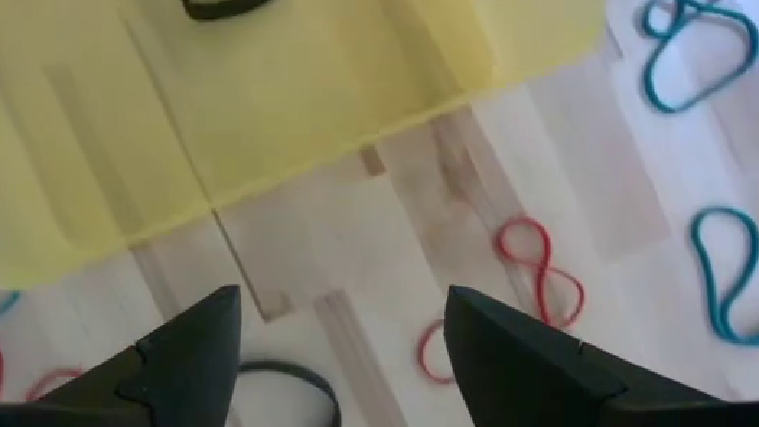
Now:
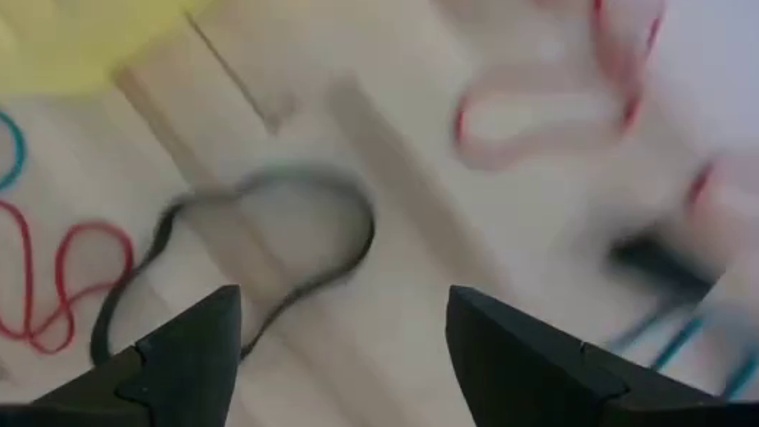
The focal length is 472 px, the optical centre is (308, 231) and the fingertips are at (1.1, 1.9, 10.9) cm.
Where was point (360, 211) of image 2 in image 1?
[326, 398]
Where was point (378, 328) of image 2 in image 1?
out of view
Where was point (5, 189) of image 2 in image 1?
out of view
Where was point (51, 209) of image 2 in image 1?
[33, 350]
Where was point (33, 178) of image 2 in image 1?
[23, 317]
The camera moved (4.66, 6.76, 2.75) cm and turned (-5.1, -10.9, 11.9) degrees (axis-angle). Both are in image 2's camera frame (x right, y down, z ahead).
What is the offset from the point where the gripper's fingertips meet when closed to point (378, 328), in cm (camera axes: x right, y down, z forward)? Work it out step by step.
Match in image 1: out of view, so can't triangulate
Depth by eye ≈ 21.3 cm
Right of the camera = (x − centre x) × depth / focal length = (378 − 308) × 21.3 / 472 = 3.2 cm
Down from the camera = (y − centre y) × depth / focal length = (328 − 231) × 21.3 / 472 = 4.4 cm
From the fingertips = (right, down, depth) − fingertips = (3.2, 4.4, 21.3) − (1.1, 1.9, 10.9) = (2.1, 2.5, 10.4) cm
If I closed now, would that point be between the fingertips? no
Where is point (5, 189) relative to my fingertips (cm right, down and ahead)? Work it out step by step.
Match in image 1: out of view, so can't triangulate
Depth by eye ≈ 22.1 cm
Right of the camera ≈ -14.4 cm
Down from the camera ≈ -2.0 cm
From the fingertips = (right, down, depth) − fingertips = (-14.4, -2.0, 22.1) − (1.1, 1.9, 10.9) = (-15.5, -3.9, 11.2) cm
If I closed now, would that point be between the fingertips? no
